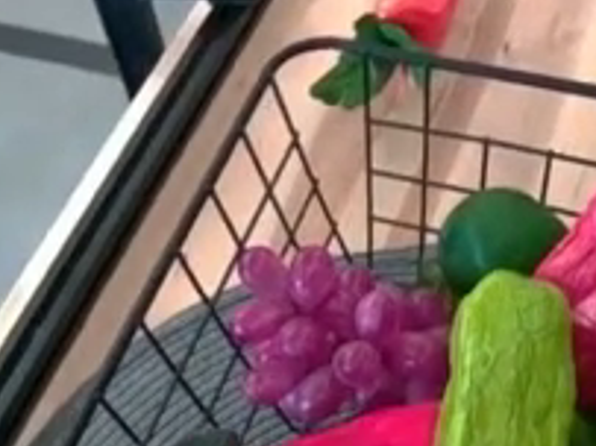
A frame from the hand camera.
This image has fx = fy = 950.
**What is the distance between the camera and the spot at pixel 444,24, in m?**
0.526 m

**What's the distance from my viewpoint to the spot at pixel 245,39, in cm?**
56.2 cm

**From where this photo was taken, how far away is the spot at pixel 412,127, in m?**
0.492 m

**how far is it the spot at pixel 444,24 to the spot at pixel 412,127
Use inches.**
2.8 in

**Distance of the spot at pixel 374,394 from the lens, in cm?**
34.2 cm

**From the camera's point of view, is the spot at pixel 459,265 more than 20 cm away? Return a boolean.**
True

